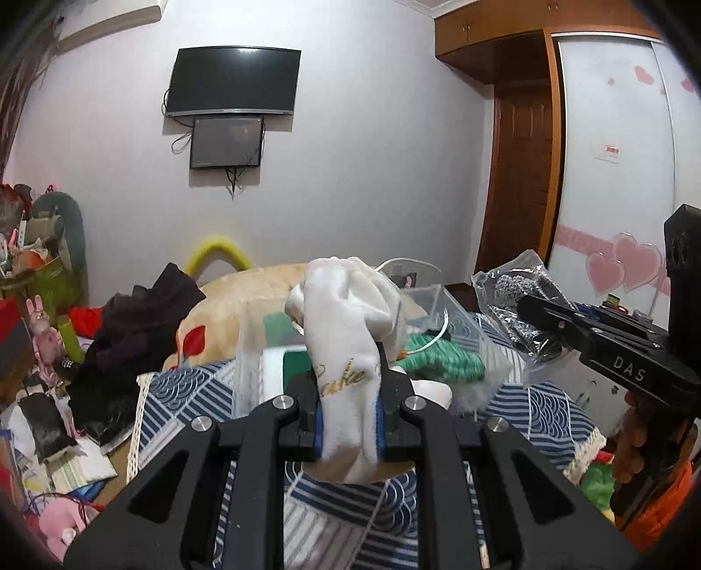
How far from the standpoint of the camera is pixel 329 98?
134.5 centimetres

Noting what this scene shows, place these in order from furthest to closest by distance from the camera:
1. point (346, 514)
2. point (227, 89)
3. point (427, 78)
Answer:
point (427, 78) → point (227, 89) → point (346, 514)

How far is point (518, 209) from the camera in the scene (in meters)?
1.809

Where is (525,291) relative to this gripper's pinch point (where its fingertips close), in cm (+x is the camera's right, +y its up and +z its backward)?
(12.1, 2.9, -2.8)

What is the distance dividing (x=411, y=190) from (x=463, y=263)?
941mm

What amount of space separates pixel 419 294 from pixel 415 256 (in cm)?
177.7

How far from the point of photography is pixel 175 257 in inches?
51.43

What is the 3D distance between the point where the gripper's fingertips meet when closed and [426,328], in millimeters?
259

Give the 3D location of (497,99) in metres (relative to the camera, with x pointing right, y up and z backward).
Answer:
(1.302, 1.632, -1.716)

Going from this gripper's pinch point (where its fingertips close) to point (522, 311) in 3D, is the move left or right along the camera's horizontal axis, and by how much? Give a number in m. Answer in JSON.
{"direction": "right", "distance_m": 0.115}

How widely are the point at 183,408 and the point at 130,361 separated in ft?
1.489

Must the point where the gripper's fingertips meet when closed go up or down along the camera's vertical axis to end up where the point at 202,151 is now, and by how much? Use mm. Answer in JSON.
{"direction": "up", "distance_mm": 718}

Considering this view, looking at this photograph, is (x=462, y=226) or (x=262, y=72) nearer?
(x=262, y=72)

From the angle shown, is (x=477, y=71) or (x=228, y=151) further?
(x=477, y=71)

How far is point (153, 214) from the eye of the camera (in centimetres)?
116.2

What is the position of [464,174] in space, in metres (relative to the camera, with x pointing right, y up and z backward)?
(0.942, 0.911, -1.982)

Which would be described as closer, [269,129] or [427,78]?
[269,129]

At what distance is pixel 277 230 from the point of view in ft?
5.030

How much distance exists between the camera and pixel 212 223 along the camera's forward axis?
134.7 cm

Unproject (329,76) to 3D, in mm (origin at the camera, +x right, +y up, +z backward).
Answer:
(-135, 1256, -1280)

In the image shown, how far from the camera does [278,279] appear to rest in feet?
2.714

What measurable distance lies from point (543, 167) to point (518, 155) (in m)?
0.259

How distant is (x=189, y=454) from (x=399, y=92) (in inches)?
79.50

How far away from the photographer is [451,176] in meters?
1.931

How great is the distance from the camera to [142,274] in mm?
1237

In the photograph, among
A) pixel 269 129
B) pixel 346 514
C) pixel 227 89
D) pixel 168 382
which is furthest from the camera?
pixel 269 129

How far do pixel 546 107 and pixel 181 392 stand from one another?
8.186 ft
